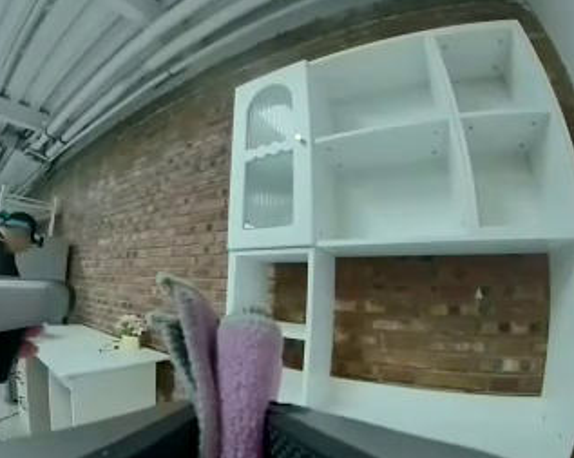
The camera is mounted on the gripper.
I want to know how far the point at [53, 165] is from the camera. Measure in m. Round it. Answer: Estimated at 2.72 m.
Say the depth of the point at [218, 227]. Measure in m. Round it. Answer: Roughly 1.35 m.
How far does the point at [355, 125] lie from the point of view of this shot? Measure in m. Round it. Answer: 1.03 m.
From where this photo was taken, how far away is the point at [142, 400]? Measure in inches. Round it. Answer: About 41 in.
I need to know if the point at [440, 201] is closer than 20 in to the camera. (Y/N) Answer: N.
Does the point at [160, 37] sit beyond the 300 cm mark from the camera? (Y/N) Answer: N.
